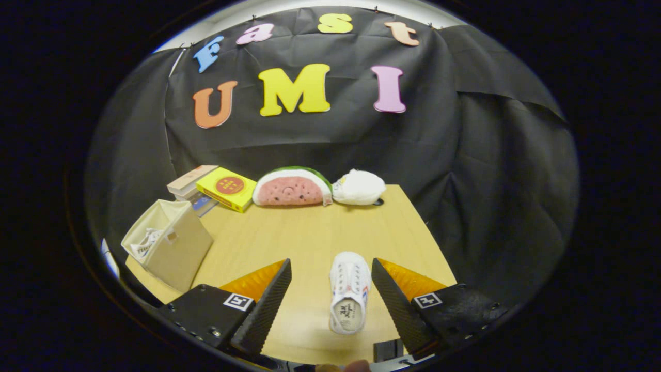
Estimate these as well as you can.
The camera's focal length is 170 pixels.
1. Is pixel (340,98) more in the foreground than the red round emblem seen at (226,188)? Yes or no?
No
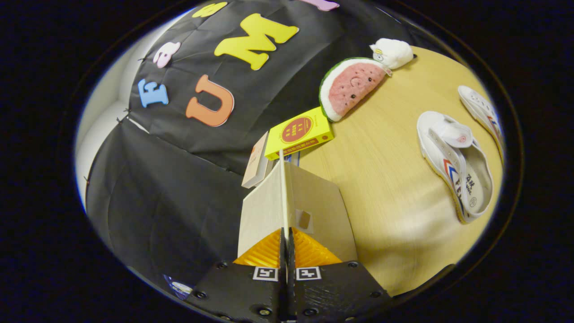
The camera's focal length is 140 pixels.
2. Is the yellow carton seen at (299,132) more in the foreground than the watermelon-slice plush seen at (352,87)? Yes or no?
No
